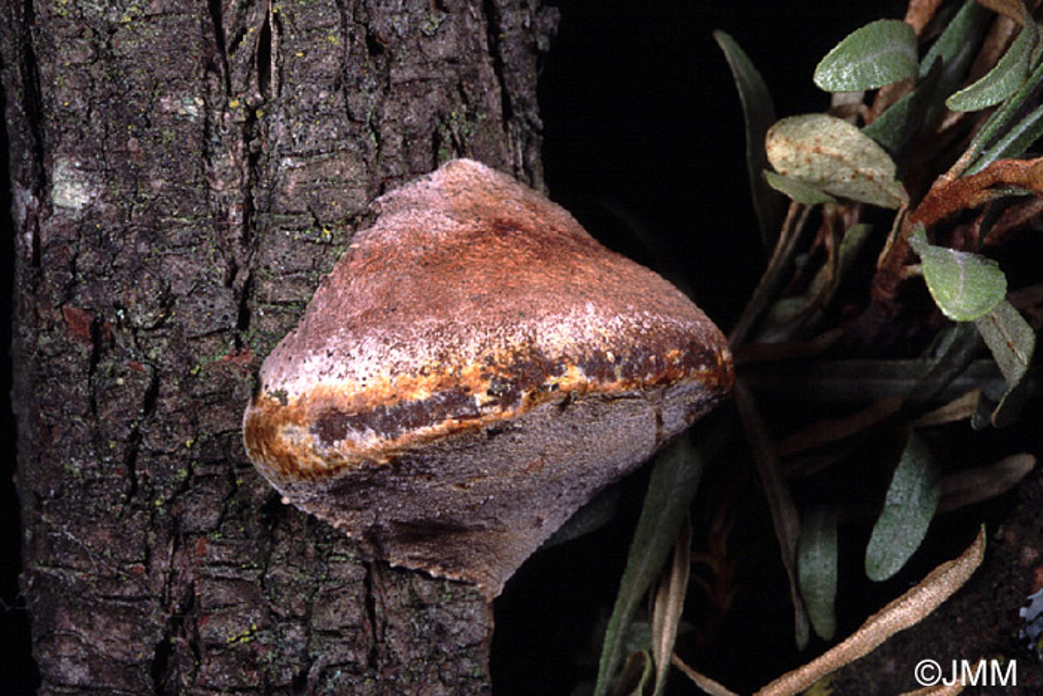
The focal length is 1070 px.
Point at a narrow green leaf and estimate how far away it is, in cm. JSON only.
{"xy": [754, 130], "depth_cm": 16.7}
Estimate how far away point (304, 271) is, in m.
0.13
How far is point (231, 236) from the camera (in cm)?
13.6
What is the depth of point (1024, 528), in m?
0.15
